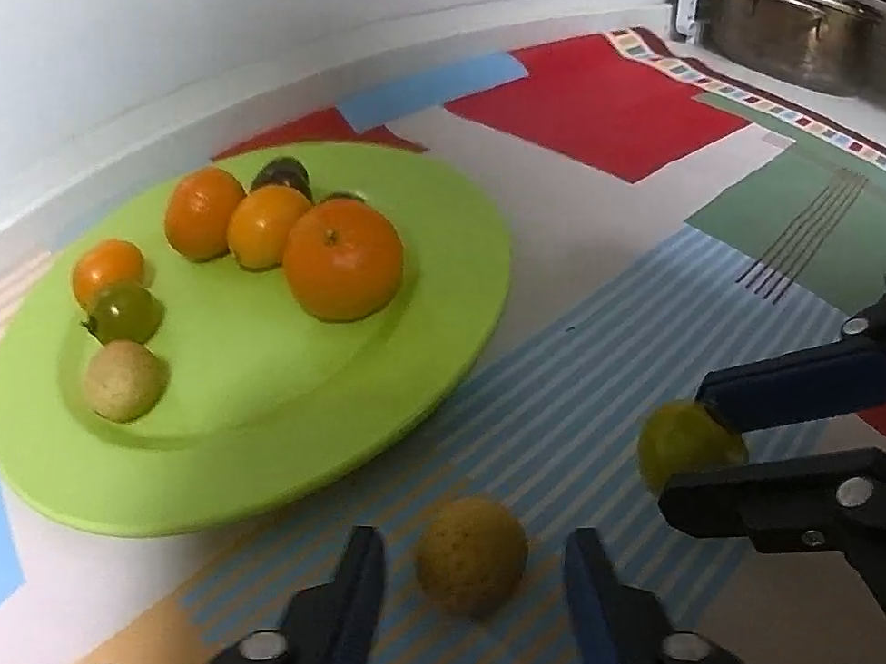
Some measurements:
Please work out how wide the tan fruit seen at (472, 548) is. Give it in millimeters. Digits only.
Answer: 24
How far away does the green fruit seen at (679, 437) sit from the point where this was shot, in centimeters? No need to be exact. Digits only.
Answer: 12
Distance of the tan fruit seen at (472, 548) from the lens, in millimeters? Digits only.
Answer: 118
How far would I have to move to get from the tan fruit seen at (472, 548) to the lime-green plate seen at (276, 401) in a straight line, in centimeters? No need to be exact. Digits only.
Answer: 9
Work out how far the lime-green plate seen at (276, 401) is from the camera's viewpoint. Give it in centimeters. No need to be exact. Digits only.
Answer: 17
